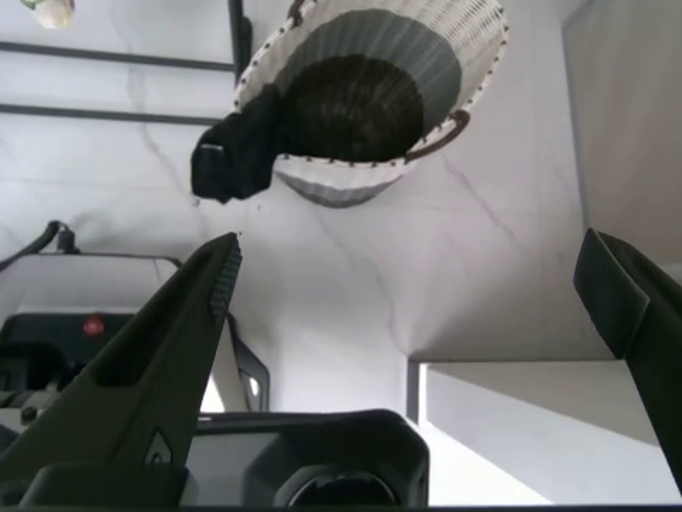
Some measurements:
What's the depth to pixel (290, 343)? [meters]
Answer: Estimated at 1.122 m.
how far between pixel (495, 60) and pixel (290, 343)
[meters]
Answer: Close to 0.753 m.
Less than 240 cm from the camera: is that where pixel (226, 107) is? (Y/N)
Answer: Y
